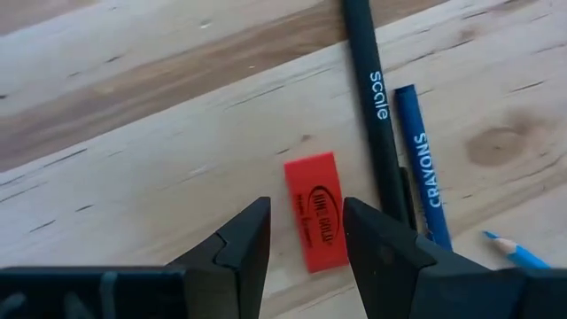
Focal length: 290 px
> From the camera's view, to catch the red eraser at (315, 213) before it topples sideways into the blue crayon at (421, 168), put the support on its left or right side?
right
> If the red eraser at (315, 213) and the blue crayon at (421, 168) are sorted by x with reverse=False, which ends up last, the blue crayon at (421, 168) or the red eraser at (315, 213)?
the blue crayon
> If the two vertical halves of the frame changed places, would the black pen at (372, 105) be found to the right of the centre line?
no
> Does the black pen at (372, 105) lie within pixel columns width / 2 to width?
yes
